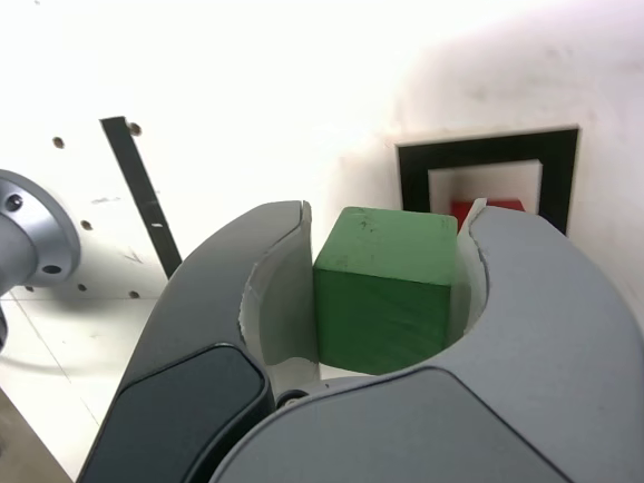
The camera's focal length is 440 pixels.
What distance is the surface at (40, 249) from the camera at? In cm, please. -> about 32.9 centimeters
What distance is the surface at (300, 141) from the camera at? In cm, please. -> about 26.9 centimeters
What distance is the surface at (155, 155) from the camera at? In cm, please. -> about 29.2 centimeters
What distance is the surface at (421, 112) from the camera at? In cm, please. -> about 24.7 centimeters
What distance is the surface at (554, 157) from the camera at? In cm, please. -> about 24.7 centimeters
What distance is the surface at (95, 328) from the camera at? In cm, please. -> about 39.8 centimeters
